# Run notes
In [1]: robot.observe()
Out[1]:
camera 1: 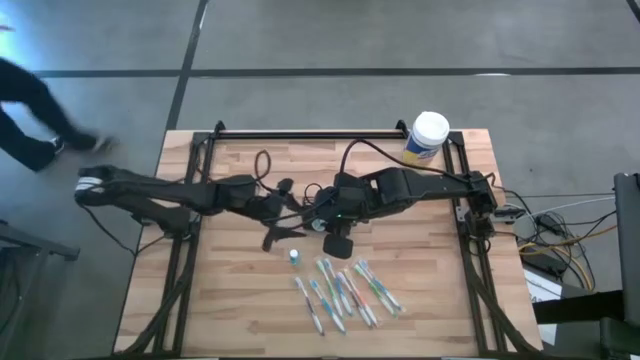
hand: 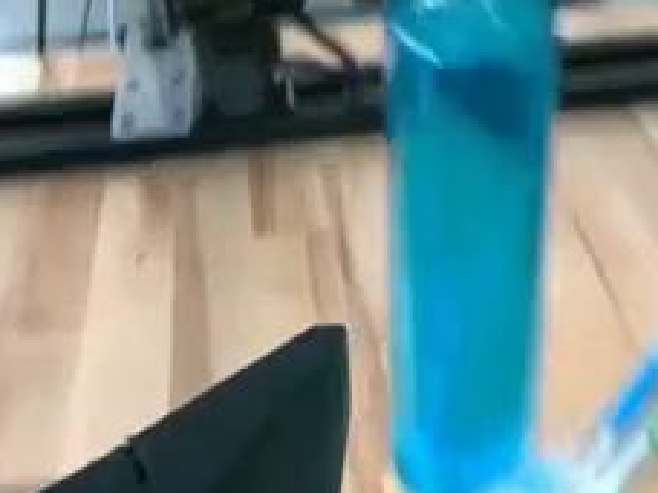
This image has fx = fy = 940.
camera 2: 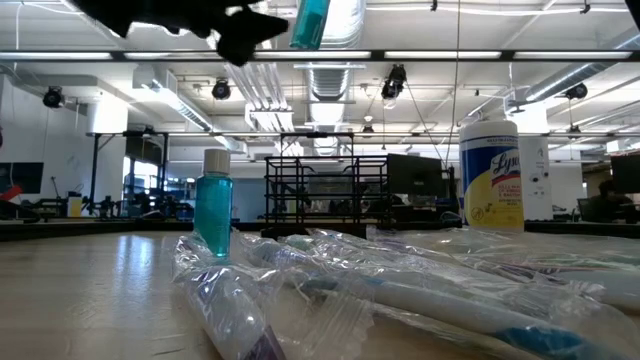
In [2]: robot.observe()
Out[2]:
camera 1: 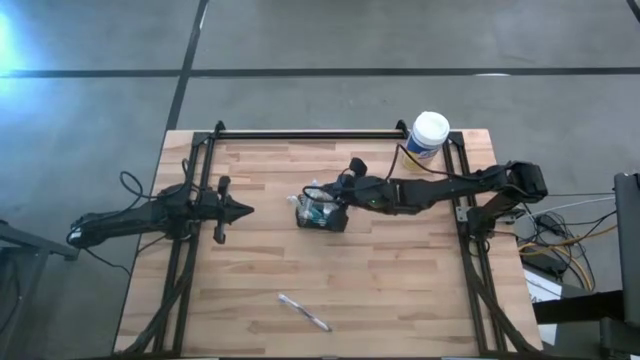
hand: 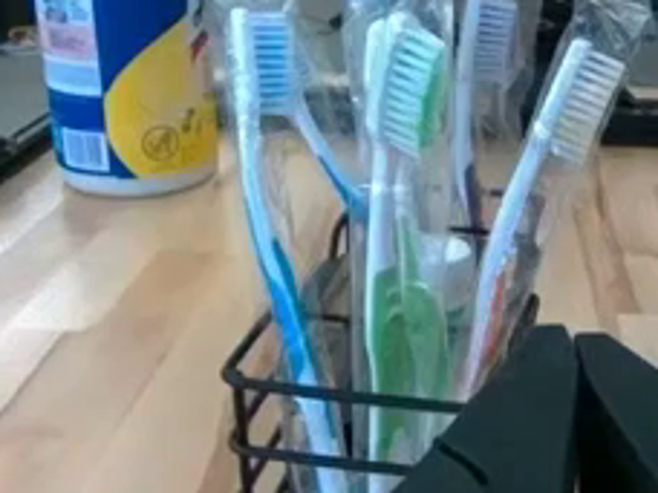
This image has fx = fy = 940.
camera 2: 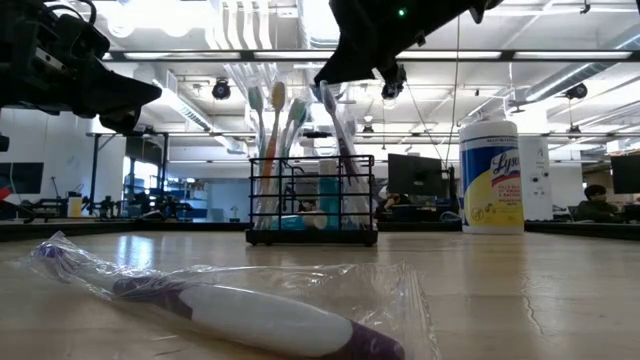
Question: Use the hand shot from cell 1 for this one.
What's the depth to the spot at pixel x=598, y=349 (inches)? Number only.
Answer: 16.9

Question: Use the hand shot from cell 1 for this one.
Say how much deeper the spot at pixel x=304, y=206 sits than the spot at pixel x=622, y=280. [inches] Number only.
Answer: 3.2

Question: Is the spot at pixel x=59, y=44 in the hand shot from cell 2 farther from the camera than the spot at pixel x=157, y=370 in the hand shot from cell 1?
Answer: yes

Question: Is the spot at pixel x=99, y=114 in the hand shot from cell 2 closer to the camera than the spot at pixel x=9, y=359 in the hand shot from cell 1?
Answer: no

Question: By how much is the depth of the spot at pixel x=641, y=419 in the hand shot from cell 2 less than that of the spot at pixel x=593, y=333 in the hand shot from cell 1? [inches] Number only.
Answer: 14.3

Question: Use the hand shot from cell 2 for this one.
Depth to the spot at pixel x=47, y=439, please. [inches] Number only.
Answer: 16.0

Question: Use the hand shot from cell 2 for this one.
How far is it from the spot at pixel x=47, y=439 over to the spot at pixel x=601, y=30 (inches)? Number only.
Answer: 11.0

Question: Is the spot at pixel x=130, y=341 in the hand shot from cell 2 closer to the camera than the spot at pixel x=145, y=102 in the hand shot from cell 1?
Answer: yes

